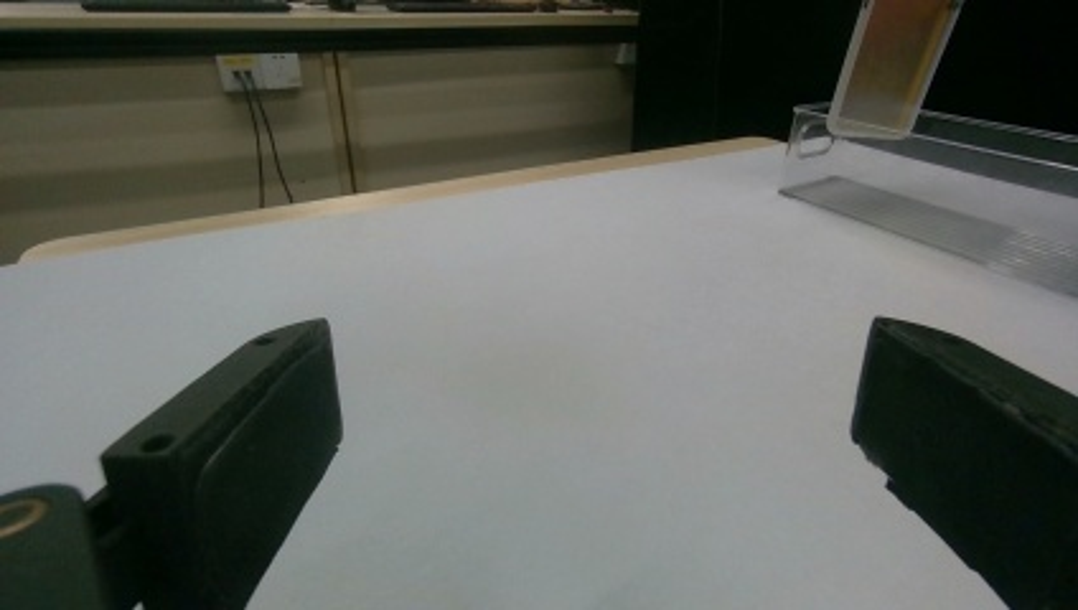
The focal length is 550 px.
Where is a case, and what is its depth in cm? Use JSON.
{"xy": [893, 62], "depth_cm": 42.6}
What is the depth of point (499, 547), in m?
0.180
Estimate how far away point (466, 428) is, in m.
0.226
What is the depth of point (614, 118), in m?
1.877
